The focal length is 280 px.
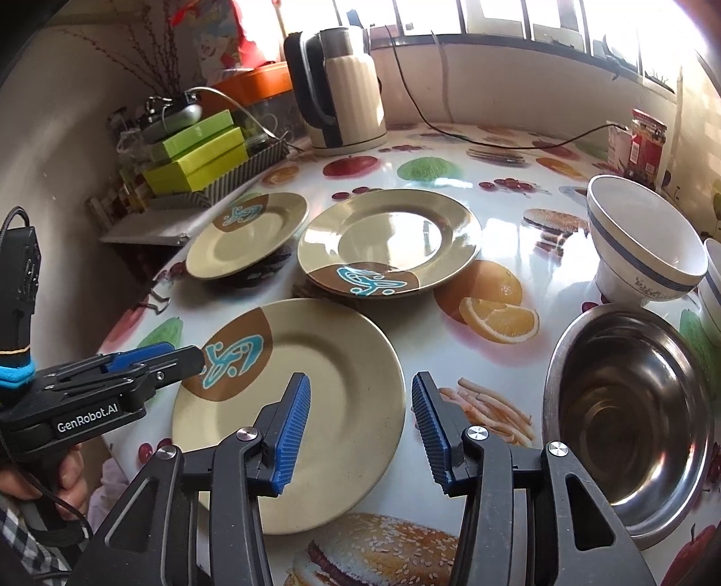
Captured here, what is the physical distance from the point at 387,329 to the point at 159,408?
184mm

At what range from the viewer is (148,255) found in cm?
75.7

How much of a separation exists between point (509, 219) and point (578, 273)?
0.284ft

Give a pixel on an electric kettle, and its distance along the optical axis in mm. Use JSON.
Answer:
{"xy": [340, 89], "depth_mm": 357}

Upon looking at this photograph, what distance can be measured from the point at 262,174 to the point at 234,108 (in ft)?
0.627

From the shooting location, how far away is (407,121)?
56.2cm

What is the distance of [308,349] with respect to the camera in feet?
0.560

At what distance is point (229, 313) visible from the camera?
215 millimetres

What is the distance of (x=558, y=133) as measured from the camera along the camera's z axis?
1.375 ft

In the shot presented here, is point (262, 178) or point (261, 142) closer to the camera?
point (262, 178)

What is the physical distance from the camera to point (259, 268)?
0.817 feet

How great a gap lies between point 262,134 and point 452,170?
0.422 meters

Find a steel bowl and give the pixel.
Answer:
(632, 415)

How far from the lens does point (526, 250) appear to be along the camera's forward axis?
20.0 cm

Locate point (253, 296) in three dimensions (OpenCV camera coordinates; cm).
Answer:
(-9.0, 0.2, 22.4)

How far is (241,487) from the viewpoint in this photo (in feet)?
0.164

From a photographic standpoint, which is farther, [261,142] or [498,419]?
[261,142]

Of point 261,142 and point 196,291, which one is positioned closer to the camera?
point 196,291

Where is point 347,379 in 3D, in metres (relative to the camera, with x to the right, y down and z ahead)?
(-0.007, 0.048, 0.150)

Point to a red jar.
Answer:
(646,143)
